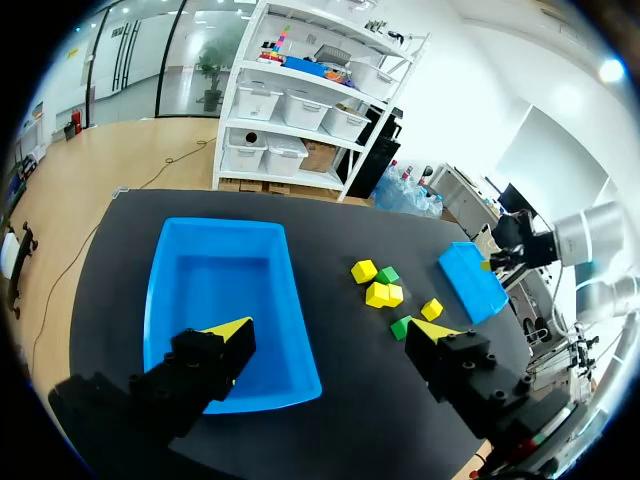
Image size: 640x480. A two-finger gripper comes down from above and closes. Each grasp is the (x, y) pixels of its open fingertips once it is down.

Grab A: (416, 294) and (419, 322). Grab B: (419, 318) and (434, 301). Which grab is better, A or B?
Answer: B

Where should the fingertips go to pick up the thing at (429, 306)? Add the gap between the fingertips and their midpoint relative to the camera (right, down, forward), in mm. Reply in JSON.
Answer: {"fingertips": [[420, 303], [437, 319]], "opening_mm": 55, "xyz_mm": [206, 138, 388]}

